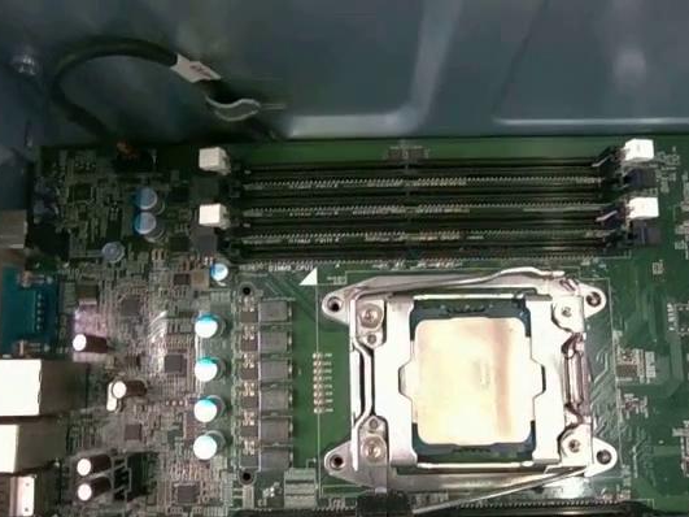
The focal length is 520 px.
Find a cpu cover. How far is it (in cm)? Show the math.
Location: (378, 378)
Edges: (350, 392), (586, 378)
Size in pixels = √((586 - 350)² + (392 - 378)²) = 236 px
True size ≈ 8.2 cm
Depth = focal length · true size / size in pixels = 520 · 8.2 / 236 = 18.1 cm
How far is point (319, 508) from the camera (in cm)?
17.9
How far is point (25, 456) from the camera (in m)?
0.16
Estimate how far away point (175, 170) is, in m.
0.19
